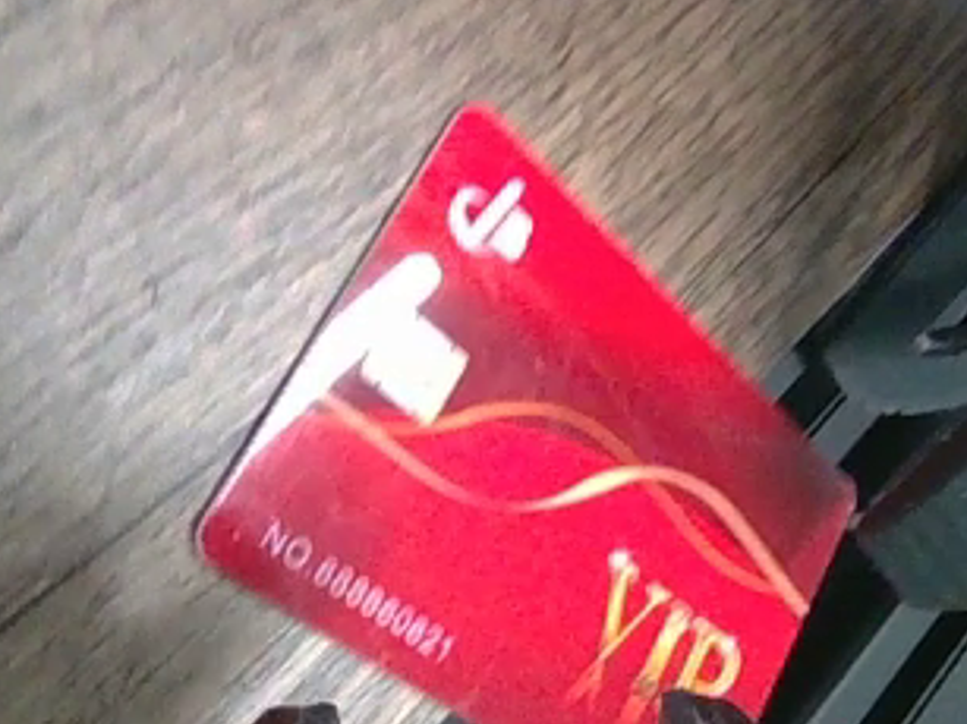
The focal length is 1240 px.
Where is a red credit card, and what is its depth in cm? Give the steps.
Location: (514, 486)
Edges: (429, 695), (673, 302)
Size in the image = sqrt((673 - 429)**2 + (695 - 302)**2) = 463 px
Physical size ~ 5.4 cm
Distance from the camera = focal length * physical size / size in the image = 1240 * 5.4 / 463 = 14.5 cm
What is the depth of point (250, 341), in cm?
11.6
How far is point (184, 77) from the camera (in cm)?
11.0
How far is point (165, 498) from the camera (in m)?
0.112
